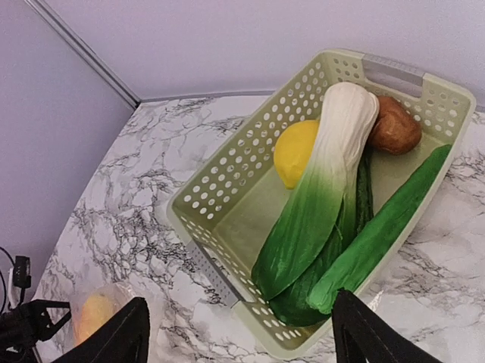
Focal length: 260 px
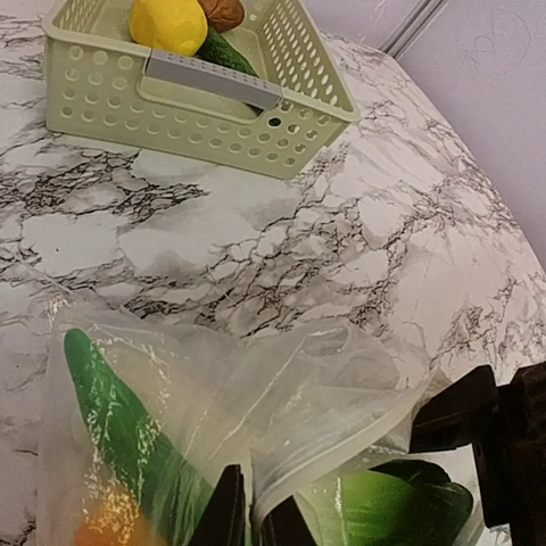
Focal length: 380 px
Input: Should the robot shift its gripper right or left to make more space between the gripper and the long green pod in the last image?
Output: right
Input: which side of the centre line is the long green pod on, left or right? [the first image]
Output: right
